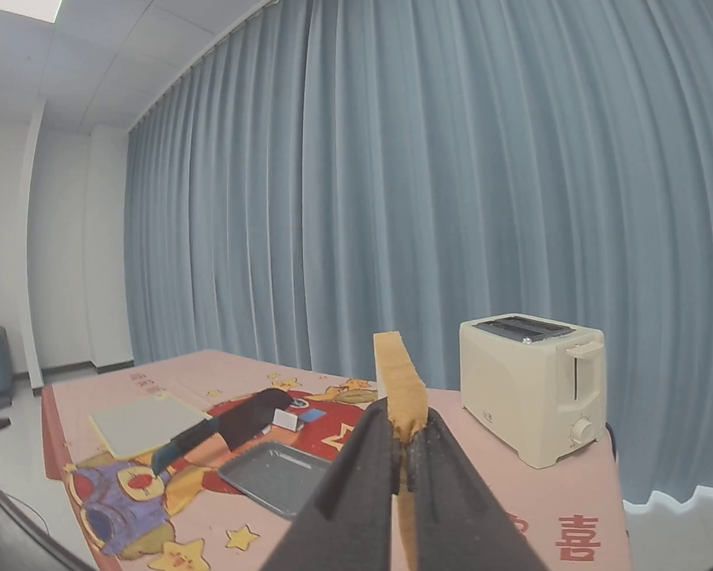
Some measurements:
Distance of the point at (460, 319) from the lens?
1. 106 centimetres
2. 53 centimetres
1

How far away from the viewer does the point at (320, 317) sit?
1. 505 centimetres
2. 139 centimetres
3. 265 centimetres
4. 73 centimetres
2

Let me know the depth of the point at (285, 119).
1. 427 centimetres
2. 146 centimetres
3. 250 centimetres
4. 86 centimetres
2

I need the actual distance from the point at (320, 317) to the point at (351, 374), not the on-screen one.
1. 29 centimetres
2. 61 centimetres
1

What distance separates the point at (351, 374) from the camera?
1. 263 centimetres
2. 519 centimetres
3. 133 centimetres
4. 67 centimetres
3

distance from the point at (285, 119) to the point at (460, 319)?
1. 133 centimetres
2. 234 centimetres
1

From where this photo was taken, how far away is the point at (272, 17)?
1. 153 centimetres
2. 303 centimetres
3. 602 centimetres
1

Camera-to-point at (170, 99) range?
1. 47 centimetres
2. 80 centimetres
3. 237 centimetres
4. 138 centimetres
3

